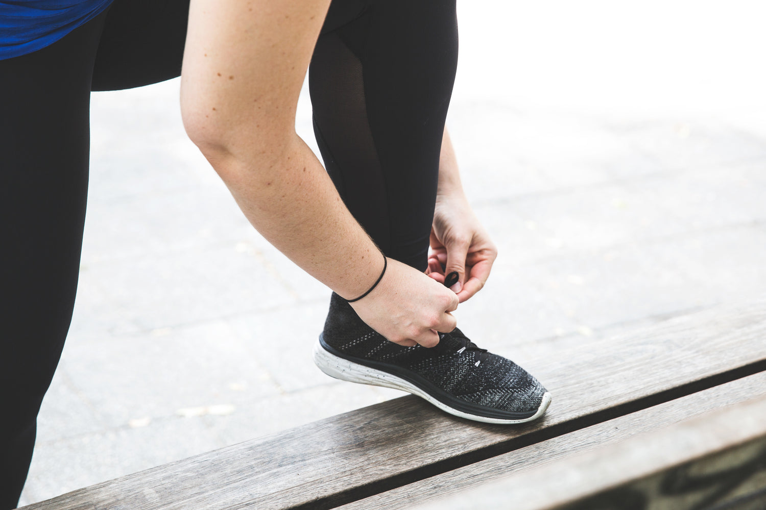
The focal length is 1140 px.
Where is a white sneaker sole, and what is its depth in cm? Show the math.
Position in the image: (399, 384)
Opposite edges: (314, 358), (539, 416)
Span in pixels = sqrt((539 - 314)^2 + (416 - 358)^2) = 232 px
Real span ≈ 25.8 cm
Depth = focal length * real span / span in pixels = 1140 * 25.8 / 232 = 126.8 cm
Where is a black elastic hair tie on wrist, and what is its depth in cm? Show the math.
Position in the image: (373, 284)
Opposite edges: (352, 302), (387, 259)
Span in pixels = sqrt((387 - 352)^2 + (302 - 259)^2) = 55 px
Real span ≈ 5.3 cm
Depth = focal length * real span / span in pixels = 1140 * 5.3 / 55 = 109.9 cm
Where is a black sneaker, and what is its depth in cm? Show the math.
Position in the image: (431, 369)
Opposite edges: (321, 337), (546, 406)
Span in pixels = sqrt((546 - 321)^2 + (406 - 337)^2) = 235 px
Real span ≈ 25.4 cm
Depth = focal length * real span / span in pixels = 1140 * 25.4 / 235 = 123.2 cm
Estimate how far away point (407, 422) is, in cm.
120.0
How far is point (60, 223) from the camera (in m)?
1.018
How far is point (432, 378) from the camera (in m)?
1.216
